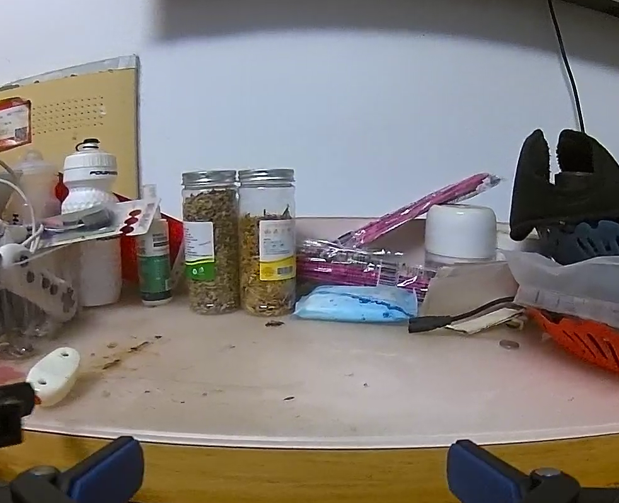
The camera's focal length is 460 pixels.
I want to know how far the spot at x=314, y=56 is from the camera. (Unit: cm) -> ~60.8 centimeters
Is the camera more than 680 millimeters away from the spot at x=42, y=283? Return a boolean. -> false
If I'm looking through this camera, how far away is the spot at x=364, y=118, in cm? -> ~62.0 centimeters
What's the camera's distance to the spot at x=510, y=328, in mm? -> ~428 millimeters
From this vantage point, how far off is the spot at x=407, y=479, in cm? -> ~24.5 centimeters
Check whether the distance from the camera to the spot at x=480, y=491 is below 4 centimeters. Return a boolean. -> false
